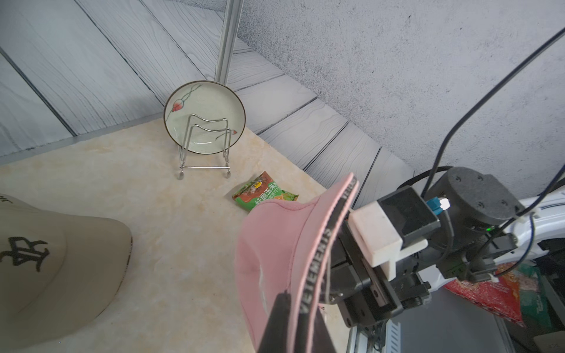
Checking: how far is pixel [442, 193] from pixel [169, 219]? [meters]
Approximately 0.445 meters
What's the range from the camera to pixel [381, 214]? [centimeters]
Approximately 13.6 centimeters
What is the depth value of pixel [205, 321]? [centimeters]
Approximately 32.9 centimeters
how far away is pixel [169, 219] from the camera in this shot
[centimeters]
Approximately 40.0 centimeters
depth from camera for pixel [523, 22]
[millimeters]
Approximately 401 millimeters
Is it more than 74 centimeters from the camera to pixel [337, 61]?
No
